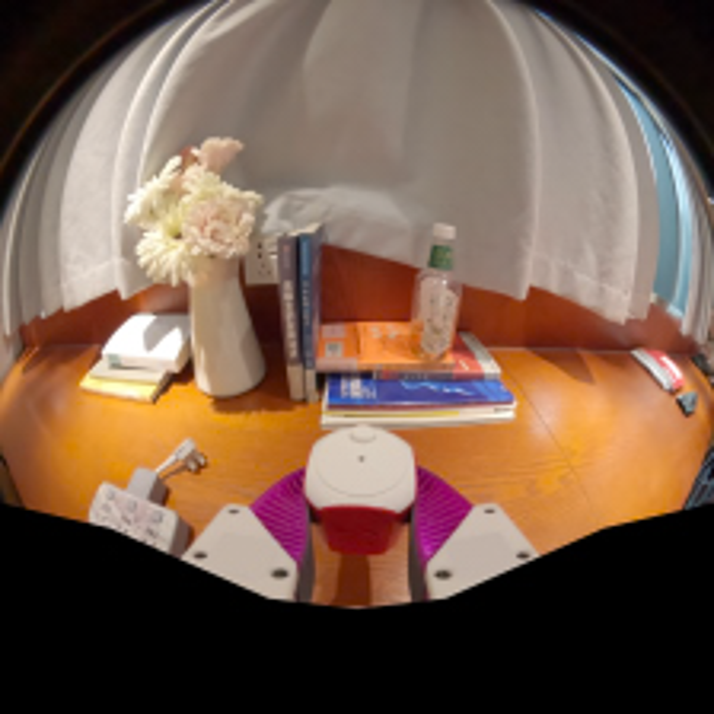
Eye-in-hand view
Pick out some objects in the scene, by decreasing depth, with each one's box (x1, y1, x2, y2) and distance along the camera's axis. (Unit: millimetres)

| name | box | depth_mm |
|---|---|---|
| orange book | [316, 322, 456, 373] | 451 |
| white wall outlet | [245, 236, 277, 284] | 419 |
| blue book | [325, 373, 516, 411] | 396 |
| white flower vase | [188, 258, 265, 398] | 387 |
| clear glass bottle | [411, 223, 462, 360] | 378 |
| upright dark book | [277, 233, 306, 402] | 294 |
| blue book | [300, 223, 322, 402] | 291 |
| white flower | [182, 163, 223, 201] | 261 |
| white flower | [137, 233, 194, 287] | 237 |
| white flower | [124, 156, 182, 230] | 231 |

